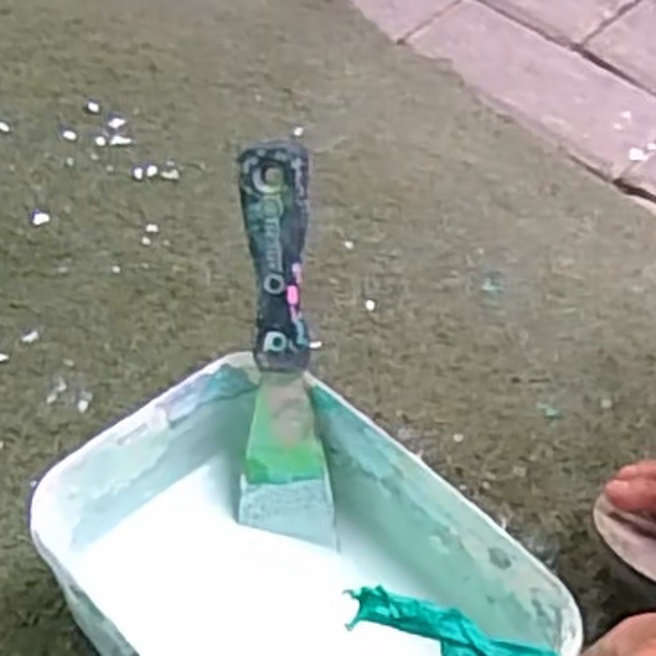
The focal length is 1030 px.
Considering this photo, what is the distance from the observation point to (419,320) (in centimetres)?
60.3

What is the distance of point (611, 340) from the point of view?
23.88 inches

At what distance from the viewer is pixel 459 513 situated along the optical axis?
42.3 cm

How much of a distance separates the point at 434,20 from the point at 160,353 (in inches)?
16.61

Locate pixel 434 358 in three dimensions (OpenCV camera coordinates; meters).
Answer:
(0.059, 0.017, 0.583)

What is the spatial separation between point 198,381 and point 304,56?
39.5 centimetres

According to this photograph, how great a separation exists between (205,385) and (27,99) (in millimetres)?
341

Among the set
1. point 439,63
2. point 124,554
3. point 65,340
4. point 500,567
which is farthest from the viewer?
point 439,63

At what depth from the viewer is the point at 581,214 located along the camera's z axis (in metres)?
0.69

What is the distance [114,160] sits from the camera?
671mm

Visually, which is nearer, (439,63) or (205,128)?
(205,128)

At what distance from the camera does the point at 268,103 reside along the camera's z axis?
0.72m

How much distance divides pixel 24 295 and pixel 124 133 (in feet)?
0.51

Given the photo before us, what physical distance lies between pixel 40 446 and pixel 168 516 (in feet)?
0.32

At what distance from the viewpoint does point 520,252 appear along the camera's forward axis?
648mm

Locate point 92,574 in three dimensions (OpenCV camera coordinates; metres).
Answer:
(-0.105, 0.110, 0.454)

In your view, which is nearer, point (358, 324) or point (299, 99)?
point (358, 324)

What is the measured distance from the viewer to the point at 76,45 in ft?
2.46

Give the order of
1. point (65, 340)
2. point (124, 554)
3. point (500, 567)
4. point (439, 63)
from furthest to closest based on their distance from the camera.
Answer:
point (439, 63) > point (65, 340) > point (124, 554) > point (500, 567)

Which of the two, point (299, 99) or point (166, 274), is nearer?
point (166, 274)

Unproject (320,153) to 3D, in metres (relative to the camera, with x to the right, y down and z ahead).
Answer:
(-0.005, -0.116, 0.693)

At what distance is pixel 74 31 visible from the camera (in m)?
0.76

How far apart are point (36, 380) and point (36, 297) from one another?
0.06 m
